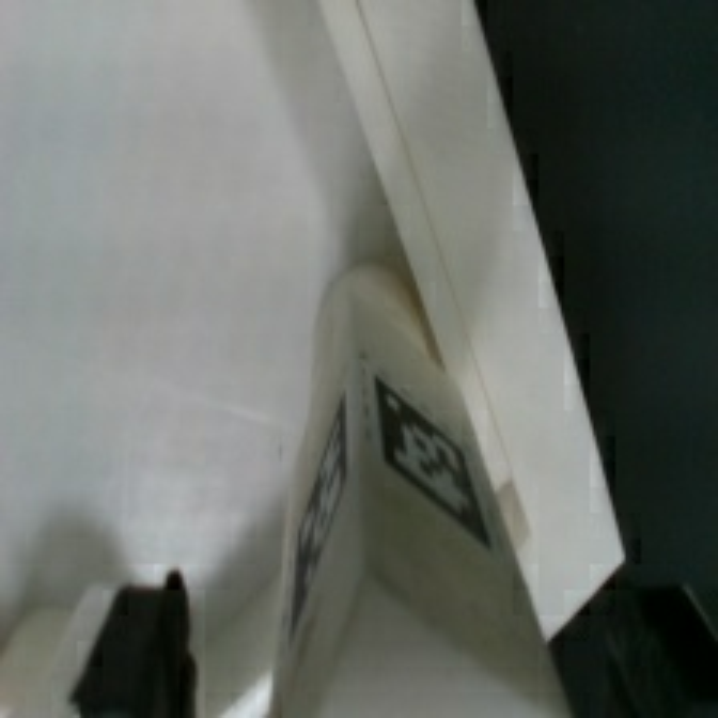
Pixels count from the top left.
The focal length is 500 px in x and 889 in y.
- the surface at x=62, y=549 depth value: 15.6 cm
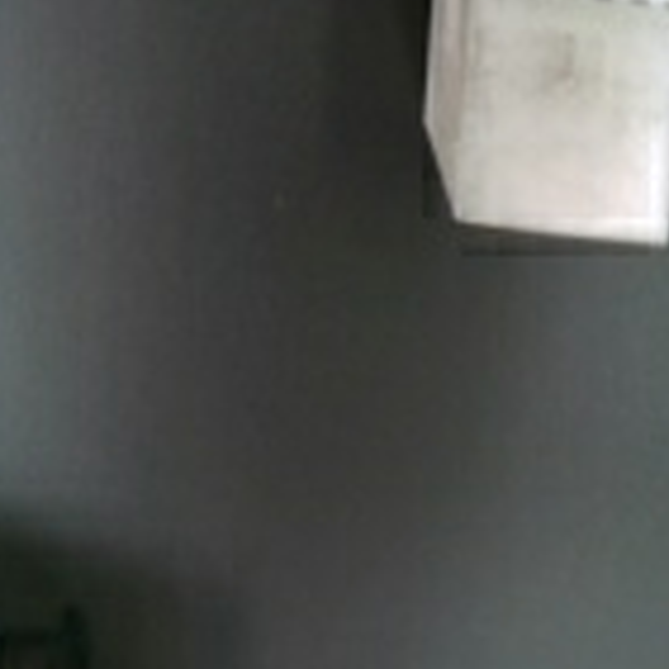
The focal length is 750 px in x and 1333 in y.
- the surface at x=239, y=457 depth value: 14.1 cm
